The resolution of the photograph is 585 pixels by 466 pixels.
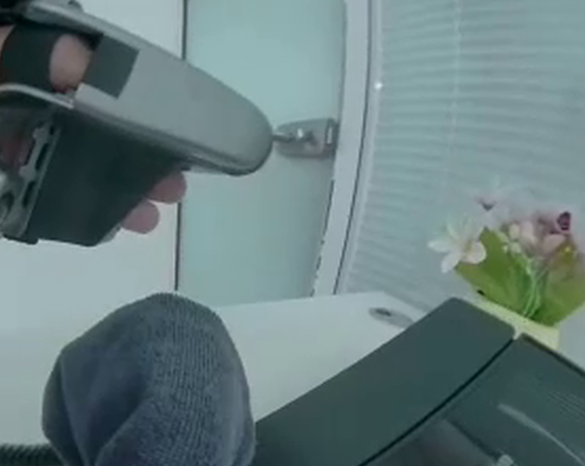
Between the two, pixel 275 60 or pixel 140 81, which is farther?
pixel 275 60

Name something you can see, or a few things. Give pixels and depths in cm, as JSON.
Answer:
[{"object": "cloth", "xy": [157, 397], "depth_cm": 7.0}]

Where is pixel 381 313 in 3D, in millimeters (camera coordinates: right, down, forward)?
(129, 107, 472)

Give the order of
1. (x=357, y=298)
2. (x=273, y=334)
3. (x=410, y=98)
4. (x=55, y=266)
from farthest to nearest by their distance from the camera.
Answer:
(x=55, y=266) > (x=410, y=98) > (x=357, y=298) > (x=273, y=334)

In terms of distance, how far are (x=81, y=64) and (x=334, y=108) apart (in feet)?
2.180

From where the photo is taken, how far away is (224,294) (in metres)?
1.091

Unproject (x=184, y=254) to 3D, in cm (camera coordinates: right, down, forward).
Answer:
(-46.5, 8.0, 138.7)

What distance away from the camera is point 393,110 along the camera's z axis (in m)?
0.617

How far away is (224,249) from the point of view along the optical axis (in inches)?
43.04

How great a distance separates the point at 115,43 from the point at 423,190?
0.547 meters

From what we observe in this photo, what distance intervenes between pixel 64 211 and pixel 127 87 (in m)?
0.075

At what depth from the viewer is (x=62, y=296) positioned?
1134 mm

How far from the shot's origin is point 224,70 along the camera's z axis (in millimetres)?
1078

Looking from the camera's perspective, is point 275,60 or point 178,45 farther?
point 178,45

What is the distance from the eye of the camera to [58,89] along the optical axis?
95mm

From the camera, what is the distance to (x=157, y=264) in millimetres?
1378

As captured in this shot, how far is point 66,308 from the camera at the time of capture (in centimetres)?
114.7

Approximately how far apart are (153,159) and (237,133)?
1.44 inches
